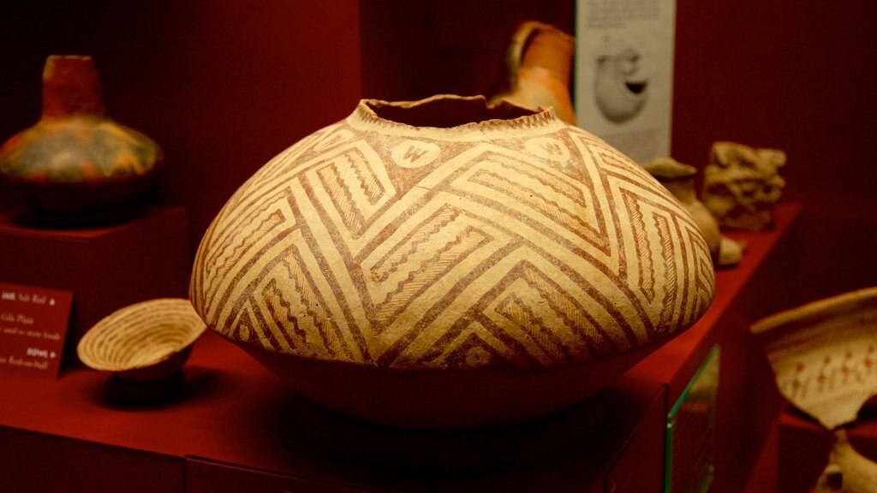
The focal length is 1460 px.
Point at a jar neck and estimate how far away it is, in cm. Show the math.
Pixel: (453, 117)
Edge pixels: (350, 115), (565, 125)
Size in the image = √((565 - 350)² + (125 - 115)²) = 215 px
True size ≈ 16.6 cm
Depth = focal length · true size / size in the image = 1460 · 16.6 / 215 = 112.7 cm
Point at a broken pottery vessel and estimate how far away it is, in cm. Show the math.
Pixel: (450, 264)
Edge pixels: (193, 268), (709, 260)
Size in the image = √((709 - 193)² + (268 - 260)²) = 516 px
True size ≈ 34.2 cm
Depth = focal length · true size / size in the image = 1460 · 34.2 / 516 = 96.8 cm
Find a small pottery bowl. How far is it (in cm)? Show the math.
Pixel: (143, 340)
Edge pixels: (79, 358), (204, 323)
Size in the image = √((204 - 79)² + (358 - 323)²) = 130 px
True size ≈ 10.9 cm
Depth = focal length · true size / size in the image = 1460 · 10.9 / 130 = 122.4 cm
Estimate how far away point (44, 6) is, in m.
1.479
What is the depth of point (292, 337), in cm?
95.1
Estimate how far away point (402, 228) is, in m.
0.947
